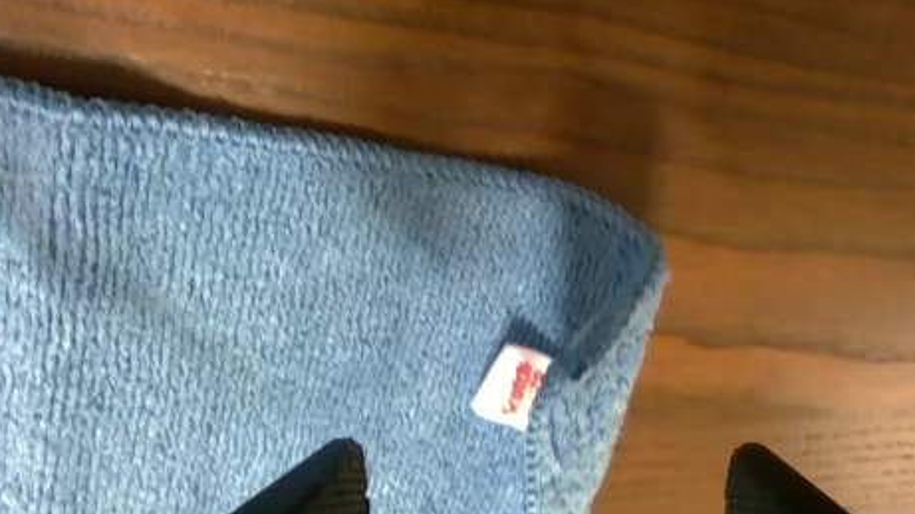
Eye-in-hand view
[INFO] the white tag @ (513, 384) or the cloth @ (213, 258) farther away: the white tag
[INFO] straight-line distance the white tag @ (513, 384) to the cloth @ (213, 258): 0.07 m
